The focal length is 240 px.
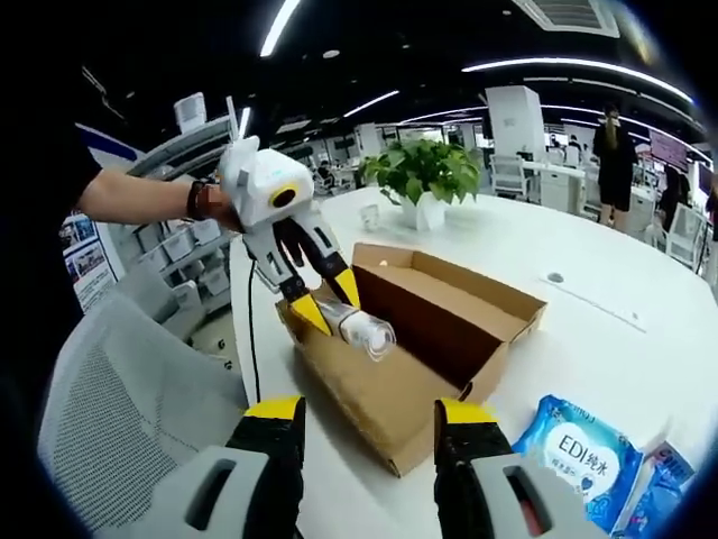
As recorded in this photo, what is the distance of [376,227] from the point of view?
835 millimetres

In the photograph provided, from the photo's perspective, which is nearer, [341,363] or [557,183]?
[341,363]

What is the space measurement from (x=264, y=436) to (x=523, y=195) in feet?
11.23

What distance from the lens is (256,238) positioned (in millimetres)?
211

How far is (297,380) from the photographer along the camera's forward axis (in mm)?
329

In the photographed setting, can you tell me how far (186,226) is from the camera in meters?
1.72

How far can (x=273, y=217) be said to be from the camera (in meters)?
0.20

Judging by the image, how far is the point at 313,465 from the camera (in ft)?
0.70

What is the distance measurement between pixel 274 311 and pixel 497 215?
82.3 centimetres

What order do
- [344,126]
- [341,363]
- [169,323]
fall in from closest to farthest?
1. [341,363]
2. [169,323]
3. [344,126]

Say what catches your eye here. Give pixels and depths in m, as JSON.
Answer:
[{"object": "potted plant", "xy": [424, 168], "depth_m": 0.603}, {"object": "box", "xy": [387, 389], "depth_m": 0.289}, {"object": "small cup", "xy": [369, 212], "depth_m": 0.807}, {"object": "bottle", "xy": [368, 331], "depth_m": 0.187}]

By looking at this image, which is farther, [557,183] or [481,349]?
[557,183]

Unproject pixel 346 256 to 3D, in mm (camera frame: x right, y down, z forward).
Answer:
(-66, -92, 680)

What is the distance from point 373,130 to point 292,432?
693.0 centimetres

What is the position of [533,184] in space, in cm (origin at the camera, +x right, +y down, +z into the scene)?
(226.8, -143.0, 246.5)

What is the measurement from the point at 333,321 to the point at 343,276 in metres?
0.05

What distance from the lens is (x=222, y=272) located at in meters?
2.15

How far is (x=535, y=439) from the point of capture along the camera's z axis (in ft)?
0.50
